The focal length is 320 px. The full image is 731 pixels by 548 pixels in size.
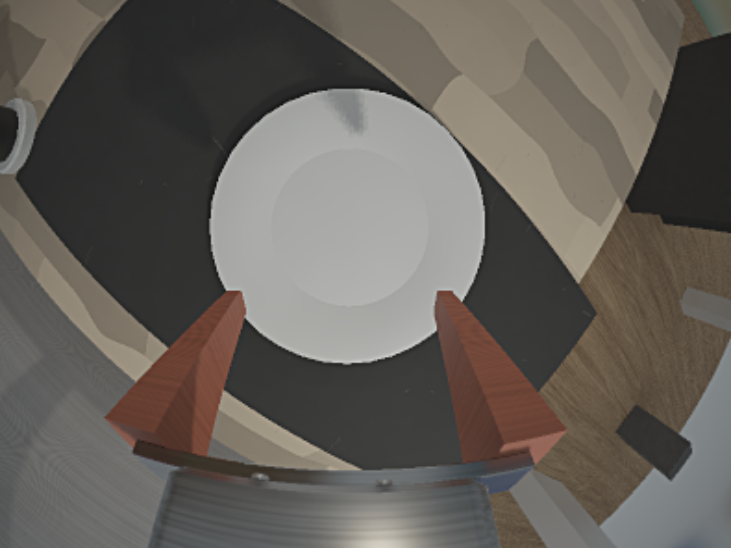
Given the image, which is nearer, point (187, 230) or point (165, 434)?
point (165, 434)

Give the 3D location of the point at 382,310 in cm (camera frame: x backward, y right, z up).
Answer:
(-26.9, 1.4, -3.1)

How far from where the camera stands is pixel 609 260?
131.2cm

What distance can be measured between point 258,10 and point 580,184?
37.2 centimetres

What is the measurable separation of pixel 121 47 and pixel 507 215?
425mm

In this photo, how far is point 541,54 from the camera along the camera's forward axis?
24.7 centimetres

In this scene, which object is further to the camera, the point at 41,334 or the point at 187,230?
the point at 41,334

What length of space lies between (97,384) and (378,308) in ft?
1.832

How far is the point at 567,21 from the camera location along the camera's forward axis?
0.790ft

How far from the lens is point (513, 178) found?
27.0cm

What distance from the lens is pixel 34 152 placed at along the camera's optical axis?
0.620ft

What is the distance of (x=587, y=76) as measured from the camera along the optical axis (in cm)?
25.8

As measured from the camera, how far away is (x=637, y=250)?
134.0cm

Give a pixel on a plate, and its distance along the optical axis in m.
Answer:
(346, 224), 0.253 m

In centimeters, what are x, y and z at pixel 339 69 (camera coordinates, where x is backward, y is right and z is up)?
(-22.9, -2.1, 17.4)

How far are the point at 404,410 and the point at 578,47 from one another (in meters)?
0.470

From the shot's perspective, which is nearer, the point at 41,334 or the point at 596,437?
the point at 41,334

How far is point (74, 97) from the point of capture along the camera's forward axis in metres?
0.188
